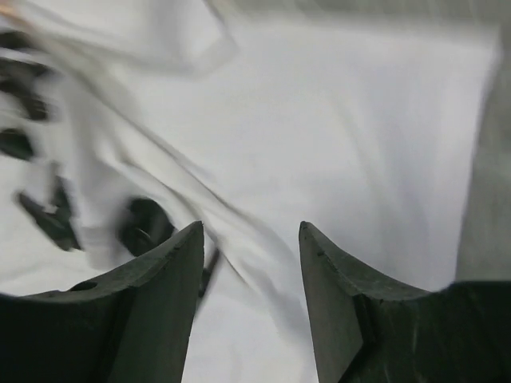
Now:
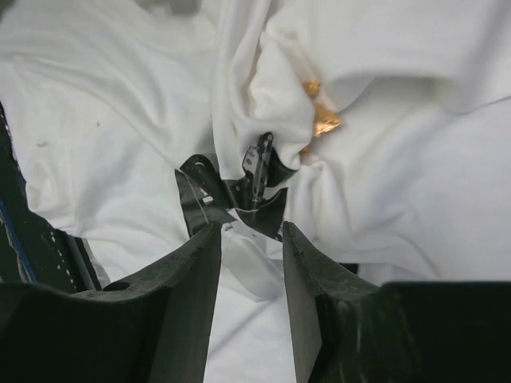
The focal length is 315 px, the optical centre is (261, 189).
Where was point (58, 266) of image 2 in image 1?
out of view
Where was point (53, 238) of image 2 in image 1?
out of view
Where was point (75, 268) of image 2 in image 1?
out of view
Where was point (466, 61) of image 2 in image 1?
[143, 39]
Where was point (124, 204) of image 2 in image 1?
out of view
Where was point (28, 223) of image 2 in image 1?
out of view
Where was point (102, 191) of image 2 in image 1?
out of view
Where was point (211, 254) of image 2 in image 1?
on the gripper
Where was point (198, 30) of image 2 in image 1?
out of view
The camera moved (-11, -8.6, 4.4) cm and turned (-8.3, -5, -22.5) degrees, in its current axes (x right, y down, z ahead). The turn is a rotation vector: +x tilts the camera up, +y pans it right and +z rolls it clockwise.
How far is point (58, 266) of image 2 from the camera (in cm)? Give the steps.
In image 1: out of view, so can't triangulate
Estimated depth ≈ 33.4 cm
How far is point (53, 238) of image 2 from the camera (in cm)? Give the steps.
In image 1: out of view, so can't triangulate
Estimated depth ≈ 32.9 cm
